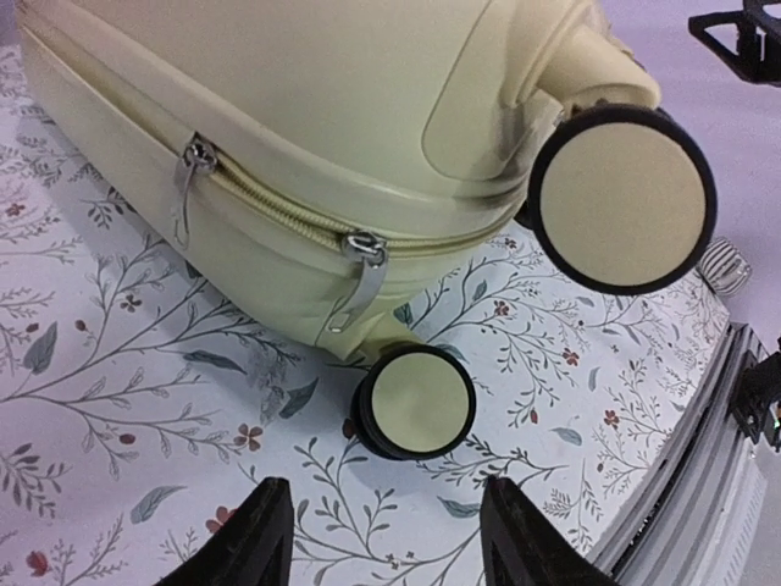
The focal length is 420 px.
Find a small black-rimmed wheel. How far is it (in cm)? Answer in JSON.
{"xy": [416, 402], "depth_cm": 18.3}
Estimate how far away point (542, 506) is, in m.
0.23
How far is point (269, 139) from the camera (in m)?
0.12
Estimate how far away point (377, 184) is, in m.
0.12
